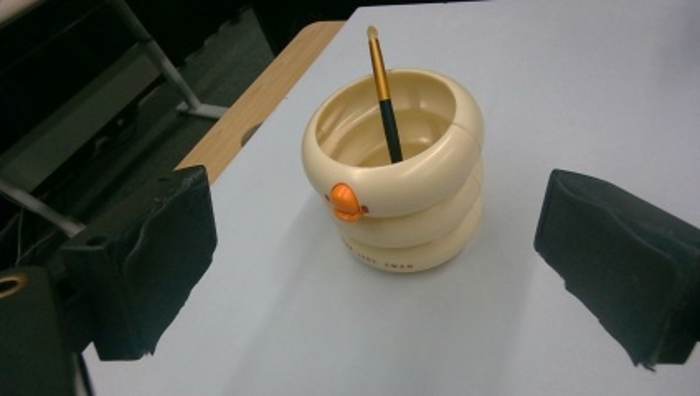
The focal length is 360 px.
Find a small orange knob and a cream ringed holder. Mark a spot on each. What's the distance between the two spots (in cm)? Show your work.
Small orange knob: pixel (347, 200), depth ≈ 18.0 cm
Cream ringed holder: pixel (395, 180), depth ≈ 17.3 cm
Difference across the image ≈ 2.5 cm
Depth difference = 18.0 - 17.3 = 0.7 cm
Total distance = √(difference across the image² + depth difference²) = √(2.5² + 0.7²) = 2.6 cm
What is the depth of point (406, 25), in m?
0.444
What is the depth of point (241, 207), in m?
0.330
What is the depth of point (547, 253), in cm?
9.0
